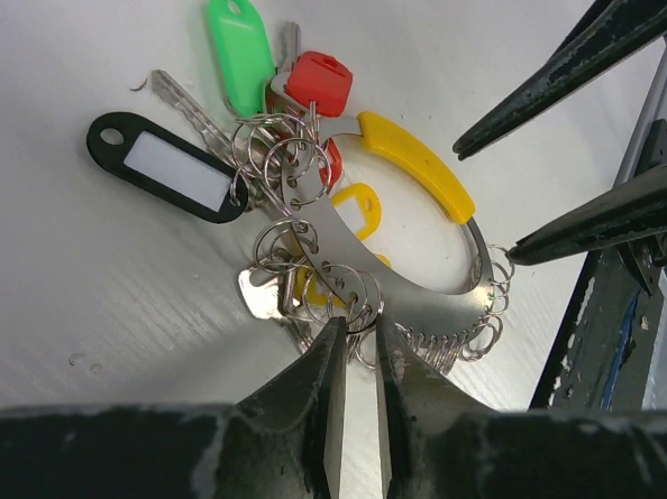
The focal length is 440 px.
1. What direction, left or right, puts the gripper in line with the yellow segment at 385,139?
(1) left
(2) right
(2) right
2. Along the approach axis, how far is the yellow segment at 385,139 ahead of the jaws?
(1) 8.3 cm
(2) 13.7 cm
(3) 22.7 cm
(1) 8.3 cm
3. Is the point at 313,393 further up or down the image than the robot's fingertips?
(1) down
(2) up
(1) down
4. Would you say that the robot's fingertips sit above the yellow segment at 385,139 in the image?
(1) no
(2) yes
(1) no
